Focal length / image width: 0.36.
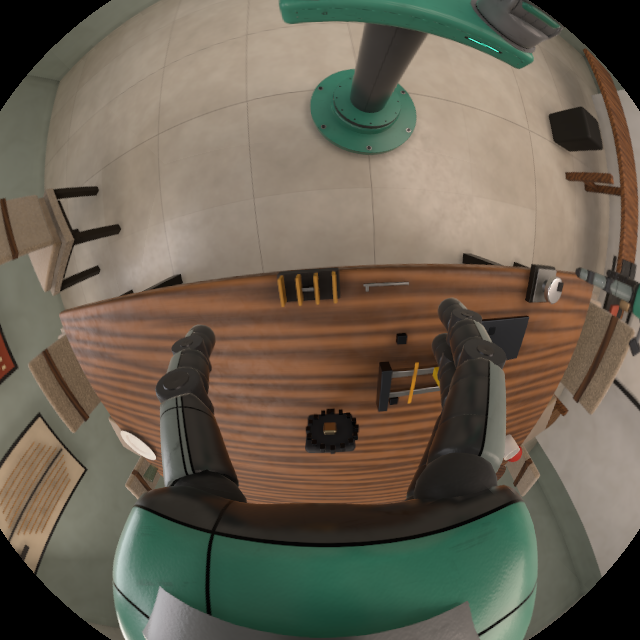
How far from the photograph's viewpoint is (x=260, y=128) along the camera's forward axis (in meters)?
0.868

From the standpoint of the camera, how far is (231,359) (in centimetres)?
50.6

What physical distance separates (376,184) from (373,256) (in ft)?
1.252

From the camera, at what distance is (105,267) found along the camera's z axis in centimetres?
118.0

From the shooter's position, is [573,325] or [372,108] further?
[372,108]

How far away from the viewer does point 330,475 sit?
2.384ft

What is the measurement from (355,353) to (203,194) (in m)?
1.167

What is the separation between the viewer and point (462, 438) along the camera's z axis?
39 mm

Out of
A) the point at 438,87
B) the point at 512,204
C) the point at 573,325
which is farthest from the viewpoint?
the point at 512,204

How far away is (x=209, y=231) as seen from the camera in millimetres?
1108

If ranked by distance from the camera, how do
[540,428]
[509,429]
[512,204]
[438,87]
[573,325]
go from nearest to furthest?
[573,325], [509,429], [438,87], [512,204], [540,428]

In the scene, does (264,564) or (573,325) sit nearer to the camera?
(264,564)

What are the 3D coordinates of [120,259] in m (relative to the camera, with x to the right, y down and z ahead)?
(-1.413, -0.429, 1.160)

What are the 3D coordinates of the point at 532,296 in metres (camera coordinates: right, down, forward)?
(0.521, -0.058, 0.392)

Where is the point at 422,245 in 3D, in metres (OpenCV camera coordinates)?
(0.553, -0.402, 1.114)

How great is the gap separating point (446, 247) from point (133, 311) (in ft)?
4.616

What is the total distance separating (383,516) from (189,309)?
52.5 centimetres

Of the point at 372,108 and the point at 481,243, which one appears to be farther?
the point at 481,243

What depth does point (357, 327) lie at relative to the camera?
0.461 m

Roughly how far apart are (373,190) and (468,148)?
0.666 m

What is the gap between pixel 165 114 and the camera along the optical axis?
76.3 cm

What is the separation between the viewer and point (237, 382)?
53.5cm

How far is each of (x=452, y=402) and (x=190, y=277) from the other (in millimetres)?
1452
